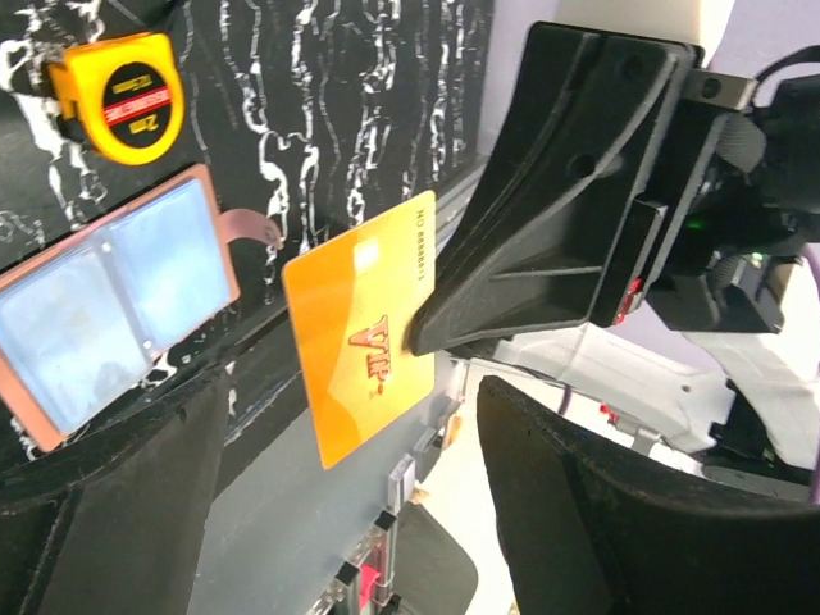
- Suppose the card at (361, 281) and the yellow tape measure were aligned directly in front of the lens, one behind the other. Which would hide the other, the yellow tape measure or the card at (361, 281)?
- the card
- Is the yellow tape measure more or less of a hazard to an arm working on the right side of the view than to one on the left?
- less
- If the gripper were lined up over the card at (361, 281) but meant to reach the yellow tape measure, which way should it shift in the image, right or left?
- left
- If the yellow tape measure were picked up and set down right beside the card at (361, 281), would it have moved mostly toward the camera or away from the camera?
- toward the camera
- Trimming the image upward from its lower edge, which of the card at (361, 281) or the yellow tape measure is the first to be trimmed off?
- the card
